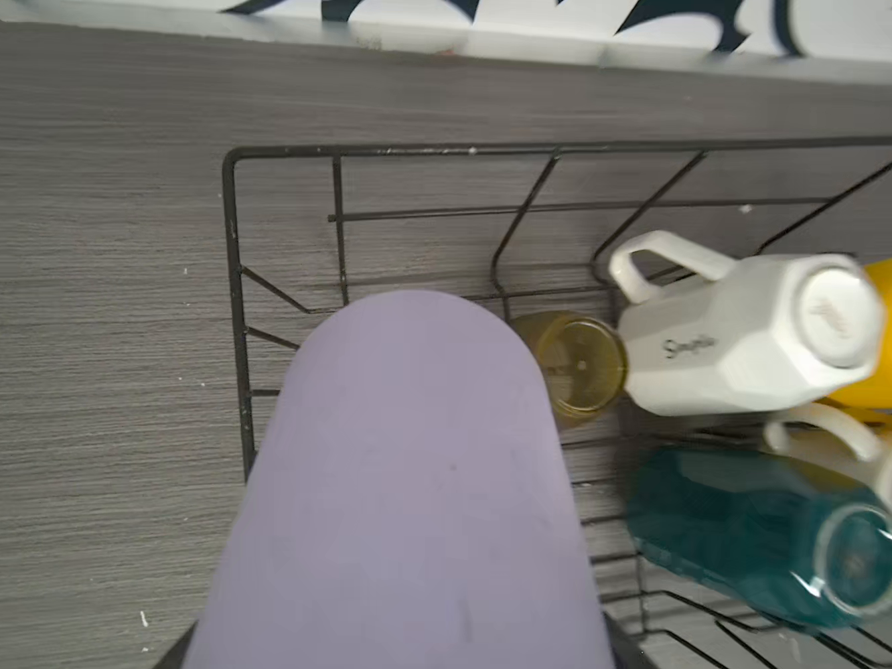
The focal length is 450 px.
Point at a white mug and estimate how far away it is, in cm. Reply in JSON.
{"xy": [754, 336], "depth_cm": 21.5}
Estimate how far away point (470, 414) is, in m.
0.088
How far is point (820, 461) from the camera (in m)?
0.279
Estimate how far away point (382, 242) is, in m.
0.326
